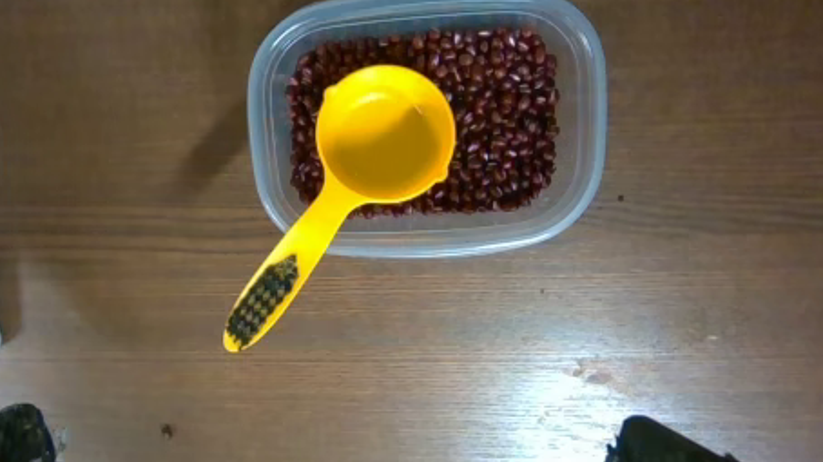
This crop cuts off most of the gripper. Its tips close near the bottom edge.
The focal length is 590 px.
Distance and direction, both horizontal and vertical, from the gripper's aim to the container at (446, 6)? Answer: 47 millimeters right, 52 millimeters up
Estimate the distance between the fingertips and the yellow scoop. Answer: 204 millimeters
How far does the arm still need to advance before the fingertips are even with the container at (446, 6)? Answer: 201 millimeters
